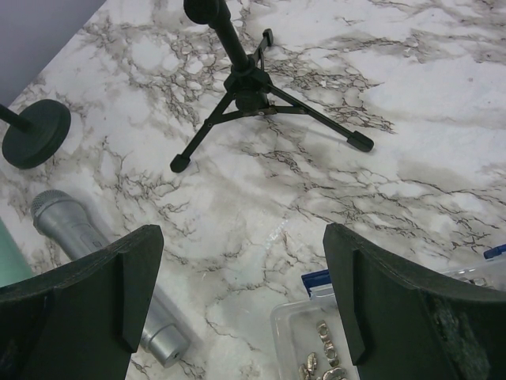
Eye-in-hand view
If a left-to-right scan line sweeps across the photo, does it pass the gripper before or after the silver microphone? after
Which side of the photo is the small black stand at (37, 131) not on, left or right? right
